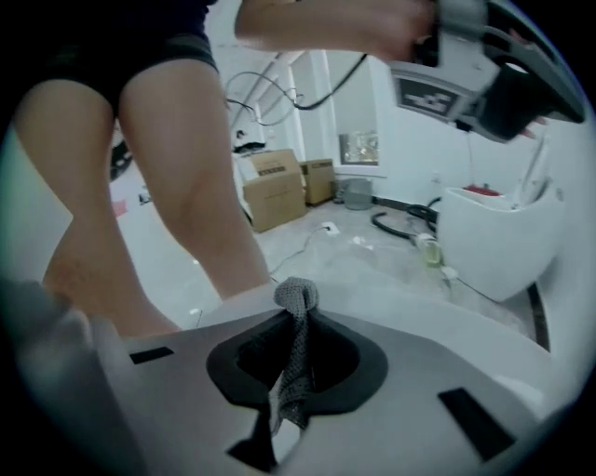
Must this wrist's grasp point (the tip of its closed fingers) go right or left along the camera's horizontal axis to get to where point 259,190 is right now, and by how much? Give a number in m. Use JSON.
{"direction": "left", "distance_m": 0.355}

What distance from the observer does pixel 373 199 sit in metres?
1.662

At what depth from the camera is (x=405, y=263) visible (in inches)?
29.15

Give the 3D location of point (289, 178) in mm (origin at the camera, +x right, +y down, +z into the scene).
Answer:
(-116, -585, 1304)

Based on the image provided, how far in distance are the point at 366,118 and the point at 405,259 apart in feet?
5.797

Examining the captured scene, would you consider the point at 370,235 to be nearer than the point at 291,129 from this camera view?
Yes

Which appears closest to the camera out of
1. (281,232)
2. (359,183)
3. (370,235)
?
(370,235)

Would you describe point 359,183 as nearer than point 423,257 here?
No

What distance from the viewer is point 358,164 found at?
1.760 meters

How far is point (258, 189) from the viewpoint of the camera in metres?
1.156

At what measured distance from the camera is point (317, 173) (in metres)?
1.677

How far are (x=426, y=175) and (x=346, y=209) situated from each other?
947 mm

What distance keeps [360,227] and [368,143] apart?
1.211 meters

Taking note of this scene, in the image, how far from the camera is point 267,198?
124.6 centimetres

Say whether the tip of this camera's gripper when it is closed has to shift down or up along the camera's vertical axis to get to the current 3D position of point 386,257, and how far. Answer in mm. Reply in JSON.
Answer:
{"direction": "down", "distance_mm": 65}

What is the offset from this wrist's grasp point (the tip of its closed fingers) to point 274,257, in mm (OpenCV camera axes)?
(-188, 76, 902)

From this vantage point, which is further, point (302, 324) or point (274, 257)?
point (274, 257)

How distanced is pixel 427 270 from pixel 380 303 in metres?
0.857

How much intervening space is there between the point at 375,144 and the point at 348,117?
59.0 cm

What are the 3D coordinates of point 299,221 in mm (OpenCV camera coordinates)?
(-19, -186, 1486)

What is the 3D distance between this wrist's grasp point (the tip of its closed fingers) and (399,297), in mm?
104

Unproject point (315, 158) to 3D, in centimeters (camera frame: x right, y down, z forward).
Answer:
(25.2, -145.7, 233.9)

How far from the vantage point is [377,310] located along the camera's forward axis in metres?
0.117

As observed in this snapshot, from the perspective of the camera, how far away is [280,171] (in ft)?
4.037

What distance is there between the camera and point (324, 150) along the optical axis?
6.838ft

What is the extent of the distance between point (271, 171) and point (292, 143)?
2021 mm

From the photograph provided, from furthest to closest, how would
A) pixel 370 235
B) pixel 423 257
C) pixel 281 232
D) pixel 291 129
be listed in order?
pixel 291 129, pixel 281 232, pixel 370 235, pixel 423 257
